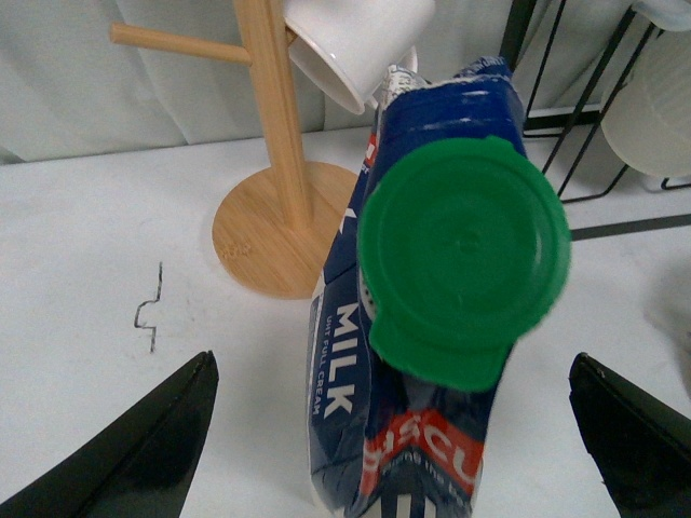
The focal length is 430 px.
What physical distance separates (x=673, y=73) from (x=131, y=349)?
0.339 m

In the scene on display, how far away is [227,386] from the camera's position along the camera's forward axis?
0.255 metres

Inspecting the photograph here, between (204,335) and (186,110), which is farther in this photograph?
(186,110)

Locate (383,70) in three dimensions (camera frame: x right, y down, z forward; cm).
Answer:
(2.0, -10.0, 22.1)

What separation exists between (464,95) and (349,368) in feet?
0.289

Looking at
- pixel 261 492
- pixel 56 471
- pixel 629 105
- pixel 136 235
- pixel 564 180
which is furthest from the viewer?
pixel 136 235

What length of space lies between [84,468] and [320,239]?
242 mm

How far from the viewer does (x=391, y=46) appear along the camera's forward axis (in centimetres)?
21.5

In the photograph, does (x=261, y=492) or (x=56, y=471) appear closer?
(x=56, y=471)

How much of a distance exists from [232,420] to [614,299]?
25.4cm

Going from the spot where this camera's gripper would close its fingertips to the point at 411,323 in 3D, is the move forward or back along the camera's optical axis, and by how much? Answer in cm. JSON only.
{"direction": "back", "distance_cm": 4.6}

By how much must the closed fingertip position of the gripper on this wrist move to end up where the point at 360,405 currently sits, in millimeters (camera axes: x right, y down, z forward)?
(-5, 17, 18)

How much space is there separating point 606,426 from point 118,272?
1.016 ft

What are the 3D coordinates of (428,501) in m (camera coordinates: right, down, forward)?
(0.019, 0.053, 0.096)

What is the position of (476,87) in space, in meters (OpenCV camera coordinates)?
(0.020, -0.027, 0.065)

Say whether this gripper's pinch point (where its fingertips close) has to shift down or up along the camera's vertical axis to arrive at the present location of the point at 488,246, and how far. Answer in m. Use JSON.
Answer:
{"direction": "up", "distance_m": 0.024}

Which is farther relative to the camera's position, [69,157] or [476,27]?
[69,157]

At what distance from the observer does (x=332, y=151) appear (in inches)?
14.57

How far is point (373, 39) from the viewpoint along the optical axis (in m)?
0.205

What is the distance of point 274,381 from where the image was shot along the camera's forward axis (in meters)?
0.256

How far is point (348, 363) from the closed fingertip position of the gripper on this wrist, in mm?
32

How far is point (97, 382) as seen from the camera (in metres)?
0.259

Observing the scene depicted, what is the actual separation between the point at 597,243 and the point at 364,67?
217 millimetres

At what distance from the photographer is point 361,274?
2.36 inches

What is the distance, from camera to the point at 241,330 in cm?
27.7

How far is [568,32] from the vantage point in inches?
11.62

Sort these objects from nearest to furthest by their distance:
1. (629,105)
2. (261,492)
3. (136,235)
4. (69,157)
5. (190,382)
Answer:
1. (190,382)
2. (261,492)
3. (629,105)
4. (136,235)
5. (69,157)
